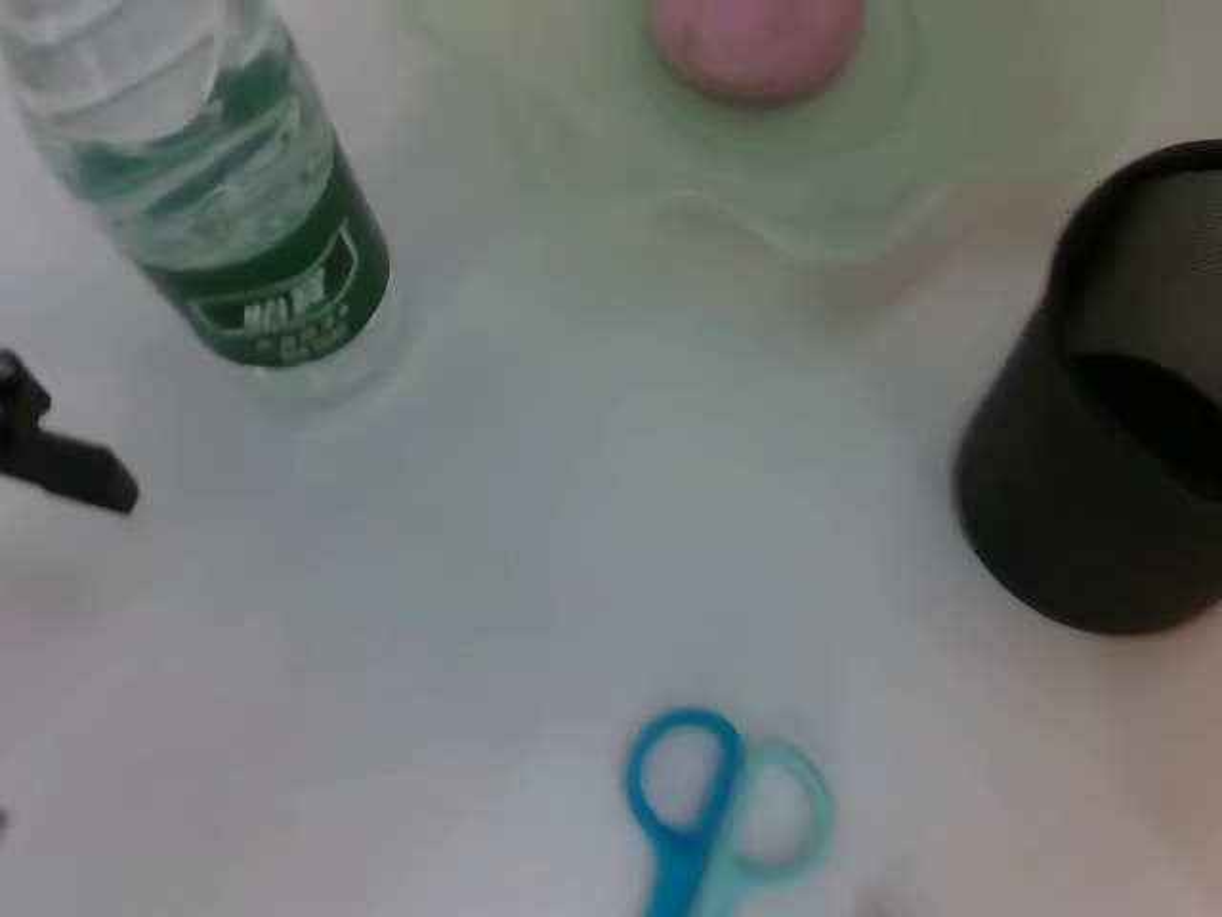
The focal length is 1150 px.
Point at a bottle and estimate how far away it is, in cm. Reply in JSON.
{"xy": [230, 172], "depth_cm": 25.0}
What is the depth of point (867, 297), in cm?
34.7
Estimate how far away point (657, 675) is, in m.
0.309
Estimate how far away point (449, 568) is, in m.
0.323
